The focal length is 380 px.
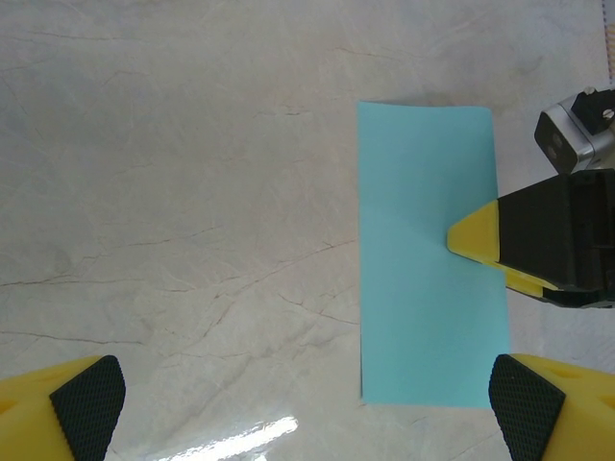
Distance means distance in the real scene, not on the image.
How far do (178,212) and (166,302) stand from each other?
0.133 ft

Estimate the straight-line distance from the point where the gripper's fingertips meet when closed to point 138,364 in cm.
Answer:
9.8

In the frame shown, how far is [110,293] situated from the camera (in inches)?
6.09

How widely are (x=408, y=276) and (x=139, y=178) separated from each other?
0.17 meters

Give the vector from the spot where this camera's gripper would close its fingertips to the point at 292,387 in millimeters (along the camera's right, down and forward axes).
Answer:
(-6, 48, 109)

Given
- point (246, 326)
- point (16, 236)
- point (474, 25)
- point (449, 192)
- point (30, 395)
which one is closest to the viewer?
point (30, 395)

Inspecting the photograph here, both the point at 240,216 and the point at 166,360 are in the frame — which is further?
the point at 240,216

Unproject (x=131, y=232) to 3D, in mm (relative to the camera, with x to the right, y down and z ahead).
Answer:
(-73, 0, 161)

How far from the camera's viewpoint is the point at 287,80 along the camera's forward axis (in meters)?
0.22

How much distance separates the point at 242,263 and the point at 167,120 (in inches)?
3.02

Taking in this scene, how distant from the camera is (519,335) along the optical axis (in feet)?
1.14

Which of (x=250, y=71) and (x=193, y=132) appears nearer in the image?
(x=193, y=132)

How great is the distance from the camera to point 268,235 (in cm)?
20.0

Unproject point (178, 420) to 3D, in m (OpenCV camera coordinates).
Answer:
(-0.055, 0.084, 0.166)

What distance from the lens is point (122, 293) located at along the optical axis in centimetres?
15.7

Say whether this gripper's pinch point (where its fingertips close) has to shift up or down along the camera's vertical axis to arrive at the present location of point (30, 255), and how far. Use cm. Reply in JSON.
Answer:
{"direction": "up", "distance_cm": 2.6}

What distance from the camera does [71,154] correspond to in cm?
15.0

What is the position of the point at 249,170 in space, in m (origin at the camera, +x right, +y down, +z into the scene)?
(-0.027, -0.032, 0.197)

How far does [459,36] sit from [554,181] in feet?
0.65

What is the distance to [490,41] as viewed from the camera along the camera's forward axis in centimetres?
36.0

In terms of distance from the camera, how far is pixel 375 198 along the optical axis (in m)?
0.24

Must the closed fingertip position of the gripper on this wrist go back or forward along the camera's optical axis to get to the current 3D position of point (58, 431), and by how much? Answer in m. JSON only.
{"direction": "back", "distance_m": 0.022}

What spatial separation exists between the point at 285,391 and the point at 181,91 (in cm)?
16.0

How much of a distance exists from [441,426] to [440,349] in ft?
0.21

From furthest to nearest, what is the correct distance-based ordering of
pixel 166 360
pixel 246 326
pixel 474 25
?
1. pixel 474 25
2. pixel 246 326
3. pixel 166 360

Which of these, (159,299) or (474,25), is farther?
(474,25)

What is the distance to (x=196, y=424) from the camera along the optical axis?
6.71 inches
